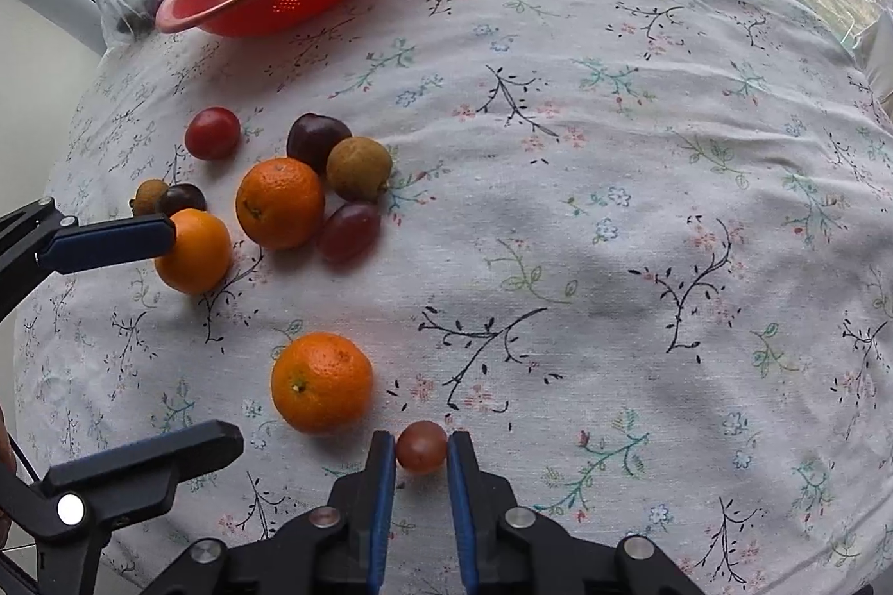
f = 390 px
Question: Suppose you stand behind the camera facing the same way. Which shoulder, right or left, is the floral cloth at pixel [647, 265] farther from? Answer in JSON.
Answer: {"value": "left"}

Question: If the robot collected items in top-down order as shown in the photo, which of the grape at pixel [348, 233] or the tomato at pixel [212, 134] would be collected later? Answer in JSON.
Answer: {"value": "the grape"}

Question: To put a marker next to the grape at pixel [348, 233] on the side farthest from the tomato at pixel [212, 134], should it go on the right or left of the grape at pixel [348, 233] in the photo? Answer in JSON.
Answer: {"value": "right"}

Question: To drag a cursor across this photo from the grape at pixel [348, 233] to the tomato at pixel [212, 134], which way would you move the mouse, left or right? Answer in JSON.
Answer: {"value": "left"}

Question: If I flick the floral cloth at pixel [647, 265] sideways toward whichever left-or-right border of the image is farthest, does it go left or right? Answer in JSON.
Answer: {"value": "left"}

